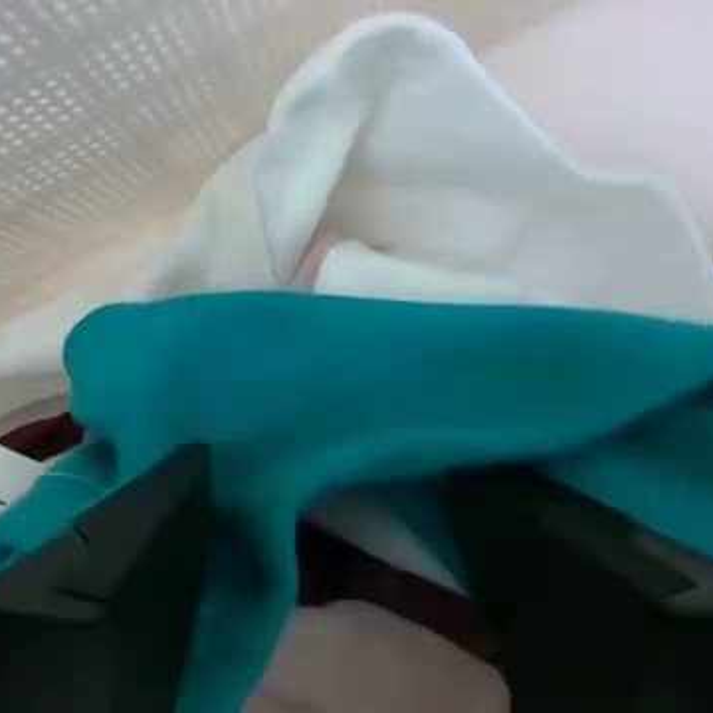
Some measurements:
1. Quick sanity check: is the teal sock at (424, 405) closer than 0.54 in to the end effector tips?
no
